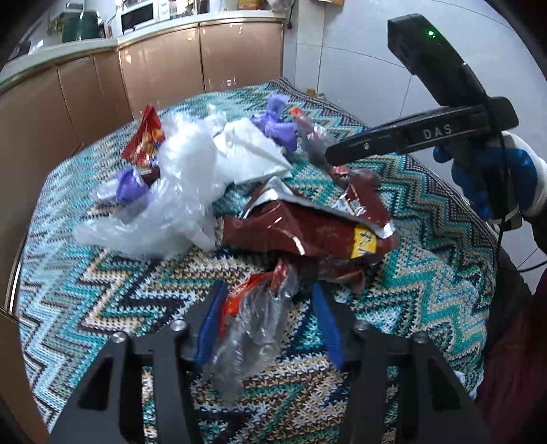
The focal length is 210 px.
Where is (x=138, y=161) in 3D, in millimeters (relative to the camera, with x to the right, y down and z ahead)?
(-140, -73, 181)

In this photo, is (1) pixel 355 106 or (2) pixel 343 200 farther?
(1) pixel 355 106

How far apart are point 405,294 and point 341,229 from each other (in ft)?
0.251

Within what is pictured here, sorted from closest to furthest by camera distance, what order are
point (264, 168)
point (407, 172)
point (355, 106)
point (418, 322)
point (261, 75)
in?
point (418, 322) → point (264, 168) → point (407, 172) → point (355, 106) → point (261, 75)

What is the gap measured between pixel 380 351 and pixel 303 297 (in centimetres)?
7.7

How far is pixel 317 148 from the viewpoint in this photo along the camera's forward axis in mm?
206

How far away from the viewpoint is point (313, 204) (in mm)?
129

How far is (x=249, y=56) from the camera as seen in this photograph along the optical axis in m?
0.853

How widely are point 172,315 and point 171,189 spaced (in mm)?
84

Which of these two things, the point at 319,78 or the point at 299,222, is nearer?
the point at 299,222

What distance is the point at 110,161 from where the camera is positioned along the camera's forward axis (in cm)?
24.2

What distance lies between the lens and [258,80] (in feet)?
3.247

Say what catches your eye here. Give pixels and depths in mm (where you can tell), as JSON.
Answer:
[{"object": "brown foil pack", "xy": [307, 224], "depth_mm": 122}, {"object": "crumpled clear wrapper", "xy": [252, 327]}, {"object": "clear bag", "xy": [177, 191]}]

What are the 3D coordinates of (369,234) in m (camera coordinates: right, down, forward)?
(0.061, 0.003, 0.121)

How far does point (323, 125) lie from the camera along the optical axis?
29.8 centimetres

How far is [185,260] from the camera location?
5.83 inches

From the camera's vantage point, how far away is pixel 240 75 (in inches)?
37.00

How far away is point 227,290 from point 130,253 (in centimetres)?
8.7
